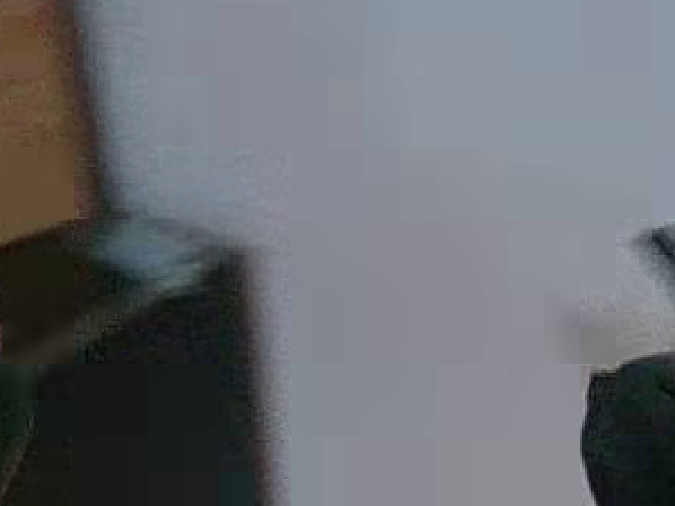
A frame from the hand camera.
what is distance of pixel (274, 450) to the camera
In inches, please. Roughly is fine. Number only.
31

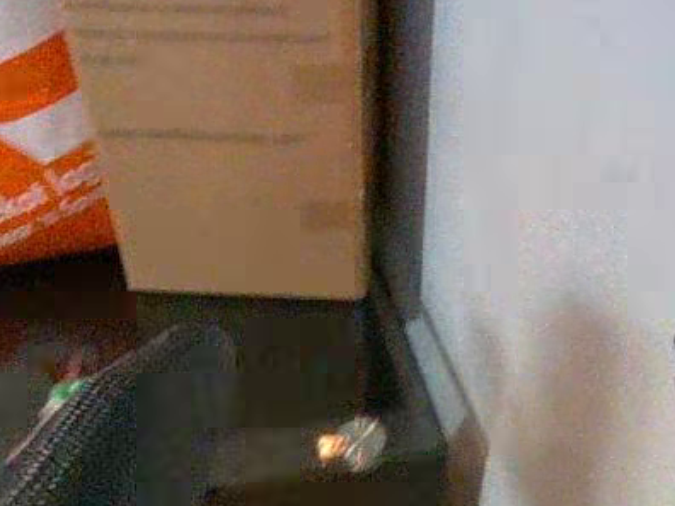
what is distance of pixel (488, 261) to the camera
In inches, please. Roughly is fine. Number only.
14

